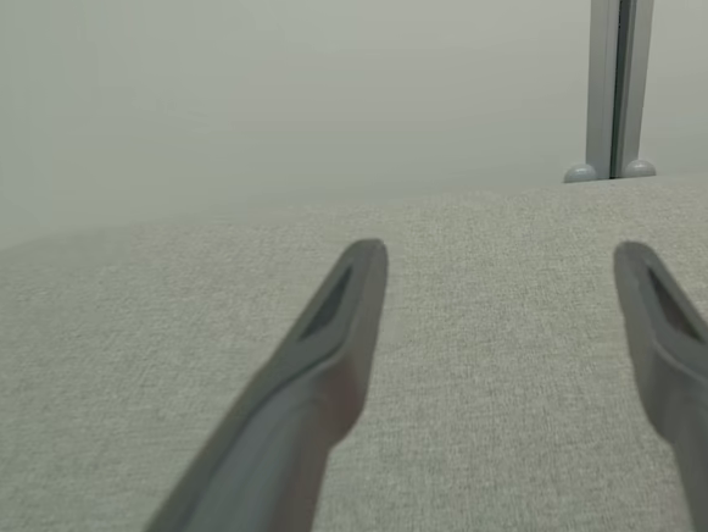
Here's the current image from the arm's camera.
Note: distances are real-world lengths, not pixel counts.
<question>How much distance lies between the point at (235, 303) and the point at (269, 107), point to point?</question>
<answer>38.7 centimetres.</answer>
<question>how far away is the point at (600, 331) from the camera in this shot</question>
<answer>24.8 centimetres.</answer>
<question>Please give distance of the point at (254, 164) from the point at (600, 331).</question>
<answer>52.9 centimetres.</answer>
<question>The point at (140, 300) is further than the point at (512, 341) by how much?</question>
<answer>9.7 centimetres.</answer>
